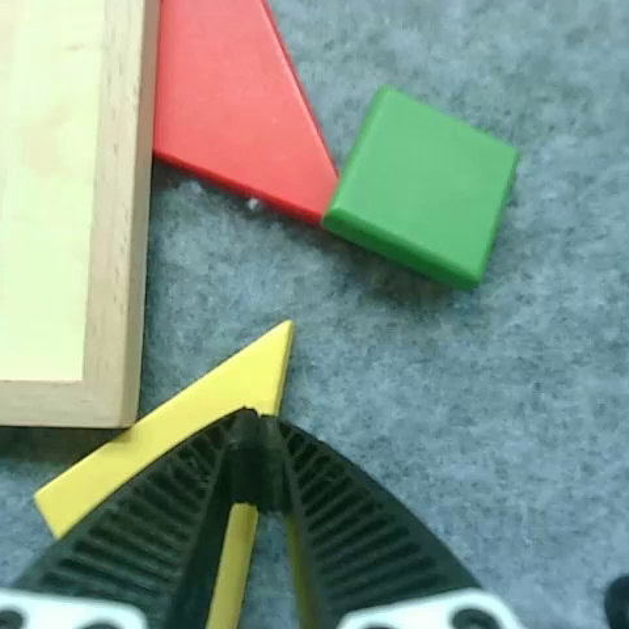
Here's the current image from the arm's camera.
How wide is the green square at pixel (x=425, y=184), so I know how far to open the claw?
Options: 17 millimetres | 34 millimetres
34 millimetres
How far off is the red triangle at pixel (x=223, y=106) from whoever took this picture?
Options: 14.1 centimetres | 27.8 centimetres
14.1 centimetres
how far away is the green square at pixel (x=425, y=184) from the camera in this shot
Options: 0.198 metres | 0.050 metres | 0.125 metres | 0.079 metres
0.125 metres
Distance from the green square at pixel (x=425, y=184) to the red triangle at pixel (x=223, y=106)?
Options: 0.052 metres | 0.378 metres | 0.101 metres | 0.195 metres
0.052 metres
